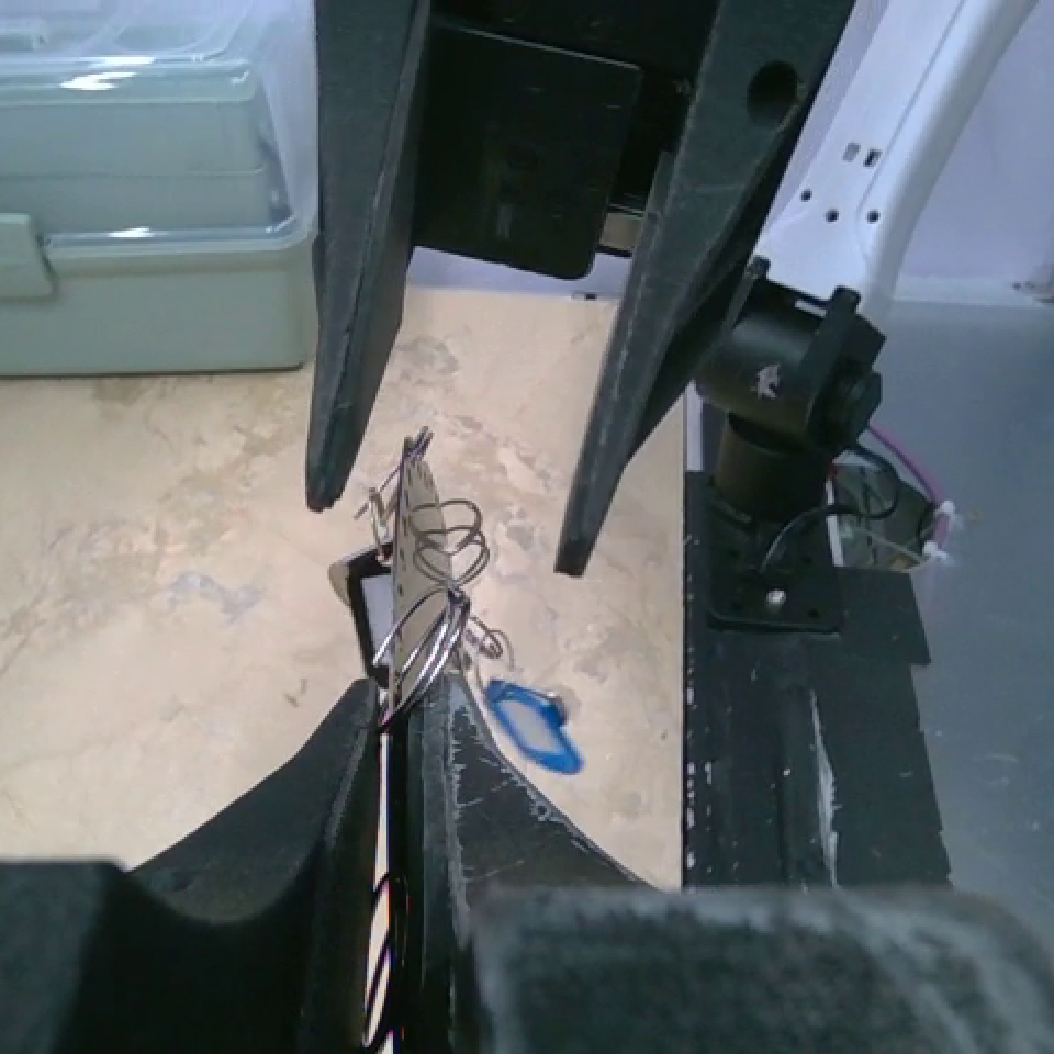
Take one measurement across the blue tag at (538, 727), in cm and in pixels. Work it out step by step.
Physical size ≈ 6.0 cm
Edges: (497, 681), (576, 769)
Size in the image = √((576 - 497)² + (769 - 681)²) = 118 px
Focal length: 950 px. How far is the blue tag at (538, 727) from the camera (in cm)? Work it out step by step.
Distance from the camera = focal length × physical size / size in the image = 950 × 6.0 / 118 = 48.3 cm
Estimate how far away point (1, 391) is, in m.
0.688
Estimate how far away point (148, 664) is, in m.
0.503
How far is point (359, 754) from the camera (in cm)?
10.8
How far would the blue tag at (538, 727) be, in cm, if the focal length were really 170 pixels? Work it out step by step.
Distance from the camera = focal length × physical size / size in the image = 170 × 6.0 / 118 = 8.6 cm
